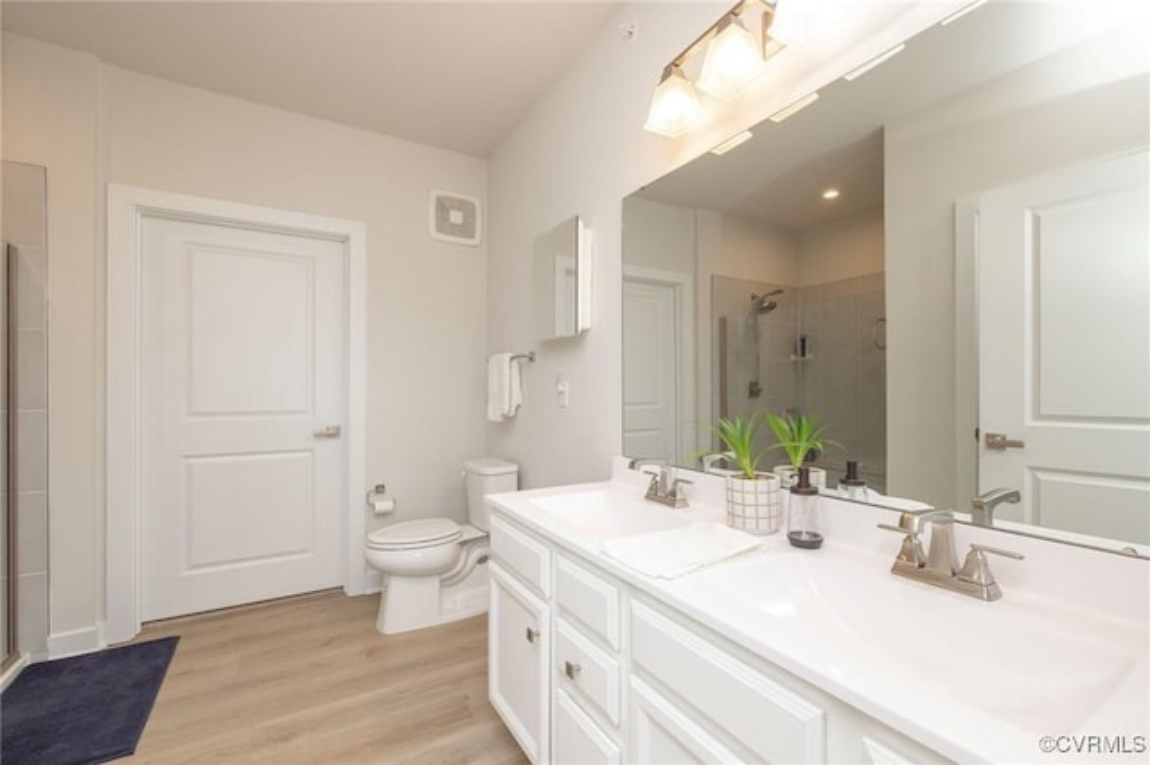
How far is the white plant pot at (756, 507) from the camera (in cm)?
116.8
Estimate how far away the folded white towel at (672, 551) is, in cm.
103.5
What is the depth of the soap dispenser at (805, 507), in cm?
112.0
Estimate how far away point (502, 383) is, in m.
2.479
